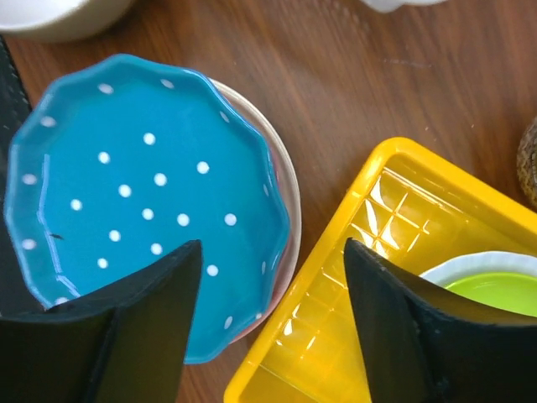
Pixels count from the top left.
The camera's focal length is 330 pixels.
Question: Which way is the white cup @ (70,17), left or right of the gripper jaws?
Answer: Left

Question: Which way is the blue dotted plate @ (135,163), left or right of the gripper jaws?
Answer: Left

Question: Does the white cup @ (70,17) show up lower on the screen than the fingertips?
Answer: No

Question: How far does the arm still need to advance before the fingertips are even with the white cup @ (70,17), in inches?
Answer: 6.1 in

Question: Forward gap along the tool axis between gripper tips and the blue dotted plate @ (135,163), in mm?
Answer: 79 mm

